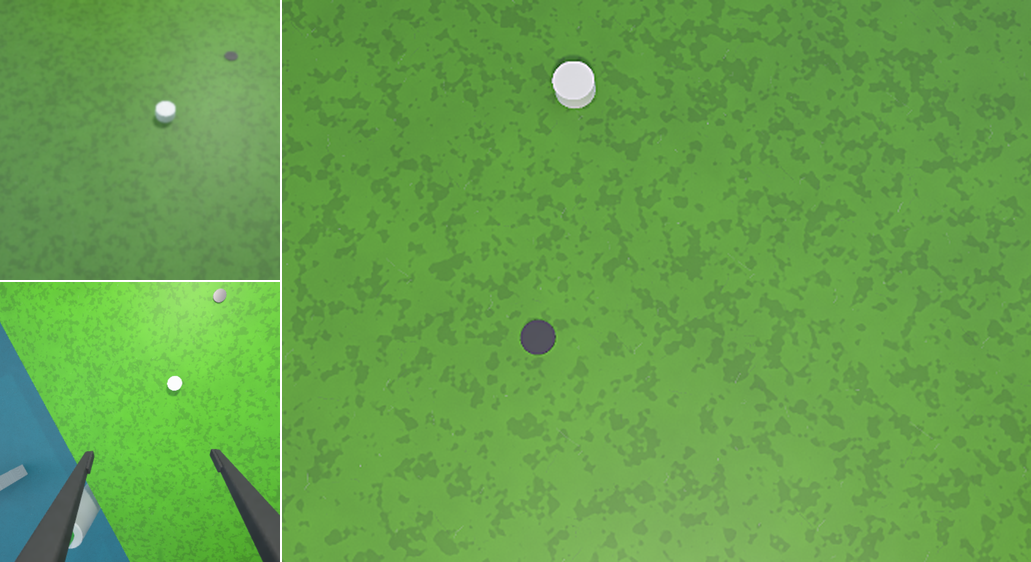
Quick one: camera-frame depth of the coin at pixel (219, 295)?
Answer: 0.340 meters
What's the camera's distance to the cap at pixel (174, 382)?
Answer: 0.365 meters
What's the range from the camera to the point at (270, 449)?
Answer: 0.376 meters
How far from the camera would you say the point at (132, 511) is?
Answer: 0.446 meters
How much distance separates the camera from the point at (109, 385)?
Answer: 0.400 meters
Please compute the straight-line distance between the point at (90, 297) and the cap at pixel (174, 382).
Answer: 0.254 meters
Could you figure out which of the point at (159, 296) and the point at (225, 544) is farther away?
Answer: the point at (225, 544)
